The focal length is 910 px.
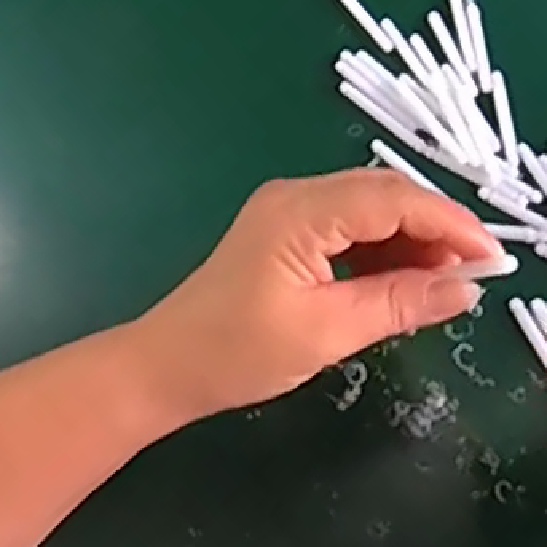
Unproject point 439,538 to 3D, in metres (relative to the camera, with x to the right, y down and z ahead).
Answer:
(0.071, 0.111, 0.403)

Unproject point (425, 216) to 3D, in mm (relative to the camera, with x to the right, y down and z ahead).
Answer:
(54, -21, 321)

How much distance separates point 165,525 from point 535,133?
0.268 meters

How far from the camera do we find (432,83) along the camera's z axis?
48.7 centimetres

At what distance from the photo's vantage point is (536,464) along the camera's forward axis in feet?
1.360

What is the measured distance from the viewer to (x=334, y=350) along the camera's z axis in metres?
0.333

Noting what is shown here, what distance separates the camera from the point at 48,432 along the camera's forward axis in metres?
0.346

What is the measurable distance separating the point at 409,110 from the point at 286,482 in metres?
0.201

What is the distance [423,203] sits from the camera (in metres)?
0.323

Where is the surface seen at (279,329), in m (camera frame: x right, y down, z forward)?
(0.002, 0.019, 0.326)

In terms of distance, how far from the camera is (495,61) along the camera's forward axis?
19.41 inches

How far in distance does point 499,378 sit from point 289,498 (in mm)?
110

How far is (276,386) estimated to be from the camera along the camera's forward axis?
34.1 cm

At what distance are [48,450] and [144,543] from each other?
8.3 cm

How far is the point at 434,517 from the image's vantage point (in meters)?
0.406

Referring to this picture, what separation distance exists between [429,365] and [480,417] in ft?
0.104

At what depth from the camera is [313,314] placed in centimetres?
32.5
